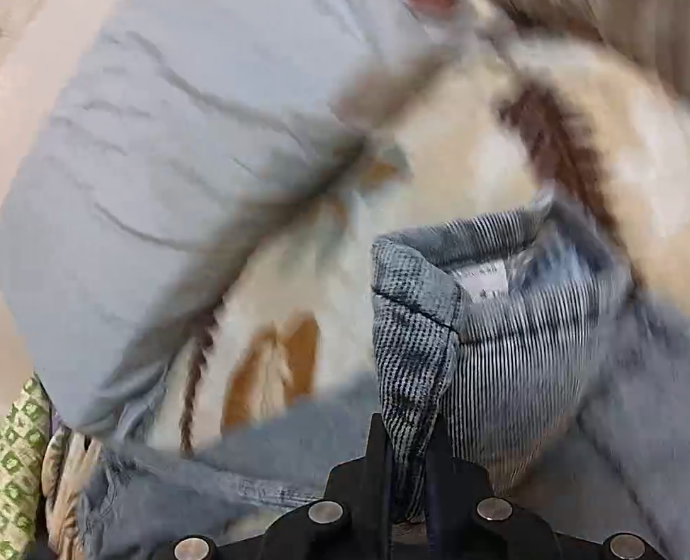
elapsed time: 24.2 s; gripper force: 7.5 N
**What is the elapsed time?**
24.2 s

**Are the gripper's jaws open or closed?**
Closed, pinching fabric

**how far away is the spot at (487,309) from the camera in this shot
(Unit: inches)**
4.7

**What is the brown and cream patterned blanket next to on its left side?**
A pillow-like item

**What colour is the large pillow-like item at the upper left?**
Light grey-blue

